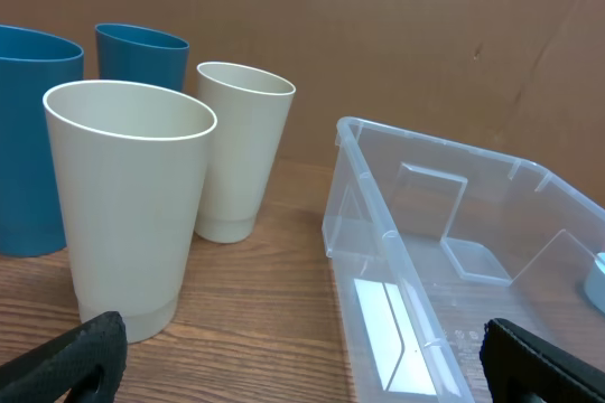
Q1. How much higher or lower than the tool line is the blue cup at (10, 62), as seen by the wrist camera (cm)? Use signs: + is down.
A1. -5.3

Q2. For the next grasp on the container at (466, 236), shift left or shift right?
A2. right

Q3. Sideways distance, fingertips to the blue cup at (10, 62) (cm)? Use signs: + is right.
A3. -18.2

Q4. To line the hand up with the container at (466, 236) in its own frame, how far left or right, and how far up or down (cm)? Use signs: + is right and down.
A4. [21.4, 18.4]

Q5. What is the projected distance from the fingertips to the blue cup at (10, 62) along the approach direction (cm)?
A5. 16.5

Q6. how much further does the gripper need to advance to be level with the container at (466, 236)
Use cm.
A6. 34.9

